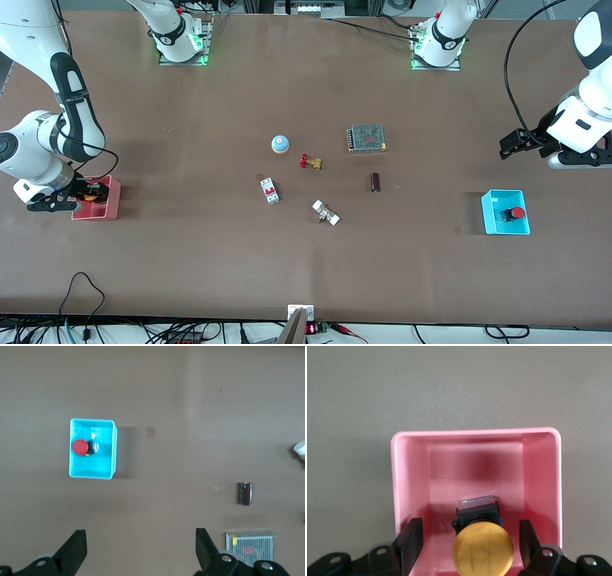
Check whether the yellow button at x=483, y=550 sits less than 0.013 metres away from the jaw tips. nope
